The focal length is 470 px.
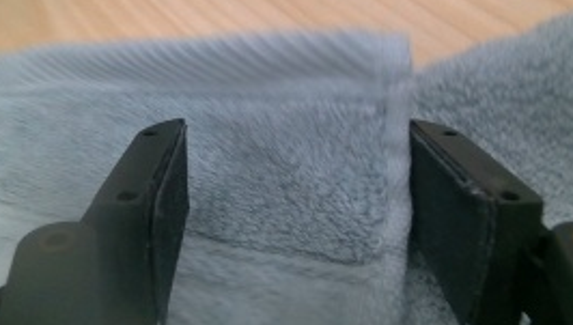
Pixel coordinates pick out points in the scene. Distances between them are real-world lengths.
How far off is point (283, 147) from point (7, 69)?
114mm

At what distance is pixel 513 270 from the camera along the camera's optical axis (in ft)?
0.246

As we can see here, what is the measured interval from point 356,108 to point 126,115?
0.069 meters

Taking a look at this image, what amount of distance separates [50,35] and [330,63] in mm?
109

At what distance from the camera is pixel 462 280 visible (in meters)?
0.080

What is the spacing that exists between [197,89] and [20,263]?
0.080m

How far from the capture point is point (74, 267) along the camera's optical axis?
60 mm

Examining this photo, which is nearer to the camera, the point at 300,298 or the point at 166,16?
the point at 300,298

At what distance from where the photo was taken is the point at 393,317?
8.7 cm

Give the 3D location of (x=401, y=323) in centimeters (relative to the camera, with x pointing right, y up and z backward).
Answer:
(2.0, -2.9, -8.7)

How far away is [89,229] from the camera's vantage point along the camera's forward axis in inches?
2.61

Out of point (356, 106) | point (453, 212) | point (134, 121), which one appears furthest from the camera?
point (134, 121)

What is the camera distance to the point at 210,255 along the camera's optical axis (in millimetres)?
99

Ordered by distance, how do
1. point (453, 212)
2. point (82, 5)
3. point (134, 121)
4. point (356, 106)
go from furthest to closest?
point (82, 5) → point (134, 121) → point (356, 106) → point (453, 212)

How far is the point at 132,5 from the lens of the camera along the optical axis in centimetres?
15.9

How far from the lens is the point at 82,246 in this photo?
63 mm

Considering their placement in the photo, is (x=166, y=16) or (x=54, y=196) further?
(x=166, y=16)

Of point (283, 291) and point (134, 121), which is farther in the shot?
point (134, 121)

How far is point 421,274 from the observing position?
0.300ft

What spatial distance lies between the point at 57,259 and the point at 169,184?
0.025 m

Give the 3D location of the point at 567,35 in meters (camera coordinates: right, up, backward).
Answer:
(0.057, 0.026, -0.098)

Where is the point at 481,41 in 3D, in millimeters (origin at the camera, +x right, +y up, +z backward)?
(53, 33, -129)

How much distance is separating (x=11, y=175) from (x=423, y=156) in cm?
11.6
